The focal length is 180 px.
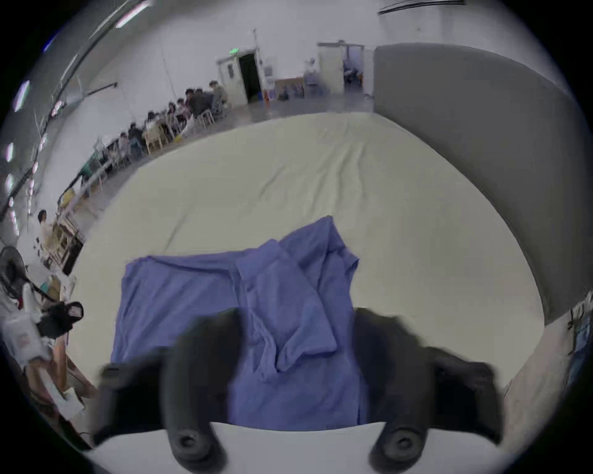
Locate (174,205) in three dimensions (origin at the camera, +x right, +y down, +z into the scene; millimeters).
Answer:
(-416, -110, 504)

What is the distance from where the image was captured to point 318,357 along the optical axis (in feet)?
0.70

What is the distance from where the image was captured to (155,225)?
0.46m

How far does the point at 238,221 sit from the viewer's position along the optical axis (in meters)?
0.41

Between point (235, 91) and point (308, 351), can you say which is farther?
point (235, 91)

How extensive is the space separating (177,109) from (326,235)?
569.3 centimetres

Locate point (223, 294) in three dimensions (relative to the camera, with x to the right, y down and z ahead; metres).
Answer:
(-0.132, 0.103, 0.289)

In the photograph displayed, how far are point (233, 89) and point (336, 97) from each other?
372.8 cm

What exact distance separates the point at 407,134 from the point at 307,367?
98.8 centimetres

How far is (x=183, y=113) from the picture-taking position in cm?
334.7

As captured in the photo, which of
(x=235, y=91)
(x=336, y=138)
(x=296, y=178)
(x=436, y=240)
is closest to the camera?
(x=436, y=240)

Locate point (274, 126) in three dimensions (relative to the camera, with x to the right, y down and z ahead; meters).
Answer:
(-0.128, -0.641, 0.880)

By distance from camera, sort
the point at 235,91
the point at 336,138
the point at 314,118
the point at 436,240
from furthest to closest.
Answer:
the point at 235,91
the point at 314,118
the point at 336,138
the point at 436,240

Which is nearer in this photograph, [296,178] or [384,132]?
[296,178]

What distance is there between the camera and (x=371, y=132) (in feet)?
2.21

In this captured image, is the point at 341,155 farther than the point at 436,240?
Yes

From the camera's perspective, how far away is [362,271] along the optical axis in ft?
0.95

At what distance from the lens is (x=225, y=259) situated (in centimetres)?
33.4

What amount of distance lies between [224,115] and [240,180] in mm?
5393

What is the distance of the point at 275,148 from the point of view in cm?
64.7

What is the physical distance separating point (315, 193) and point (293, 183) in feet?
0.26

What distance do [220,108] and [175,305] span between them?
5.64 meters

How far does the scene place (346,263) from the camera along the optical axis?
11.61 inches
